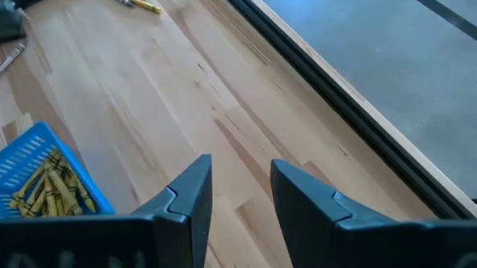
fingertip centering move for the black frame rail at (445, 206)	right: 9.2 inches; down: 5.1 inches
sensor-to-black frame rail at (445, 206) distance	11.3 inches
